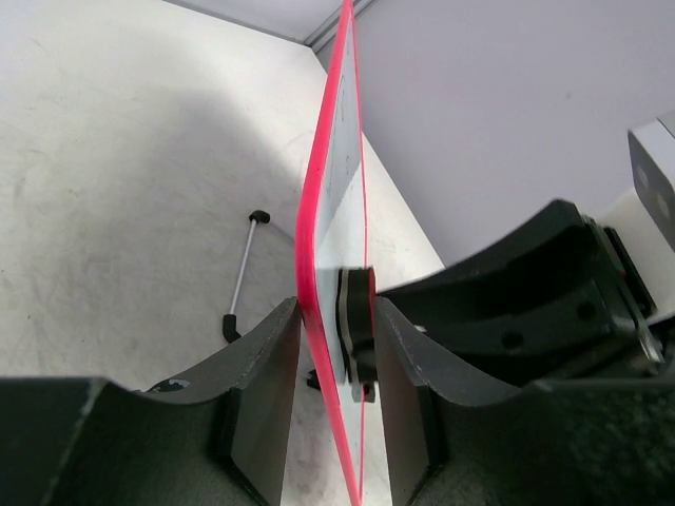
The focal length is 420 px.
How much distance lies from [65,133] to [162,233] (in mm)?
97

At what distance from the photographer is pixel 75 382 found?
0.113ft

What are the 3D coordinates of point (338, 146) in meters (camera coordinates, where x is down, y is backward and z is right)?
(-0.062, -0.225, -0.001)

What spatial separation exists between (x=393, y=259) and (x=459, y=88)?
0.378 m

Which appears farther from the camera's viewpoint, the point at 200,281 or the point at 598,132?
the point at 598,132

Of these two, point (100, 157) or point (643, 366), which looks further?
point (100, 157)

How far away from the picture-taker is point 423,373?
0.081 metres

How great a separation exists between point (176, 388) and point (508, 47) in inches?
32.94

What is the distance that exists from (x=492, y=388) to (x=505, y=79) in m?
0.808

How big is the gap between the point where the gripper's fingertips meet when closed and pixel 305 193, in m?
0.043

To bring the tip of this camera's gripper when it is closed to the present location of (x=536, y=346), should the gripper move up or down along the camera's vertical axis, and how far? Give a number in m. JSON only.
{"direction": "down", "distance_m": 0.020}

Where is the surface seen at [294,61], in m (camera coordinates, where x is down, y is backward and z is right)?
(-0.344, -0.717, -0.079)

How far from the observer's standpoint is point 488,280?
0.212 metres

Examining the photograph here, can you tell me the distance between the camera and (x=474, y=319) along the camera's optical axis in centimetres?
23.3

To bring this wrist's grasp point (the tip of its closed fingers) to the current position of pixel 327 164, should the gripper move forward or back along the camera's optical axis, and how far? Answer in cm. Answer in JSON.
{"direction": "forward", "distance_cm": 2.8}

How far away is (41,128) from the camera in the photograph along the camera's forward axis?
28.6 cm

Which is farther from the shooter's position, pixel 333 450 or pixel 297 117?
pixel 297 117

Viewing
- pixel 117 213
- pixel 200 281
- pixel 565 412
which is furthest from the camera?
pixel 200 281

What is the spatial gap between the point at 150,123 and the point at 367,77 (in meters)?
0.573

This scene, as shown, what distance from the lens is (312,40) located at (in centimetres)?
82.7

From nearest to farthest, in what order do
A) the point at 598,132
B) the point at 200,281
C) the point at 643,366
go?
1. the point at 643,366
2. the point at 200,281
3. the point at 598,132

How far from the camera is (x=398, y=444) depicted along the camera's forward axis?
0.324ft

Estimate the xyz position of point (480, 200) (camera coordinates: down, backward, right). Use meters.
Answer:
(-0.117, -0.824, 0.280)

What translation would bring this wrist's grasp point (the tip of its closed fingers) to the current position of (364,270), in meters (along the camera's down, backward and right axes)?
(-0.012, -0.064, 0.014)

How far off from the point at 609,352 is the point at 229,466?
0.524ft

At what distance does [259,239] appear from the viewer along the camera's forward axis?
415 mm

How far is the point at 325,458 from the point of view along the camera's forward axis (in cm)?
35.0
